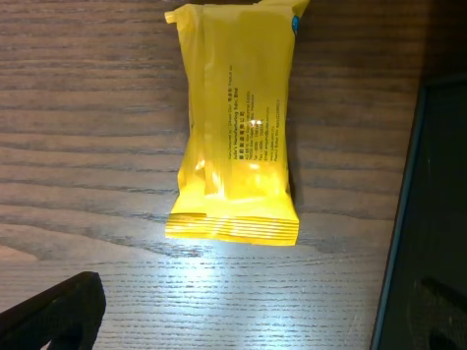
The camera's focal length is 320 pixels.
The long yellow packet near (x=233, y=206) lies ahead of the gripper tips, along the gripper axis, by 57 mm.
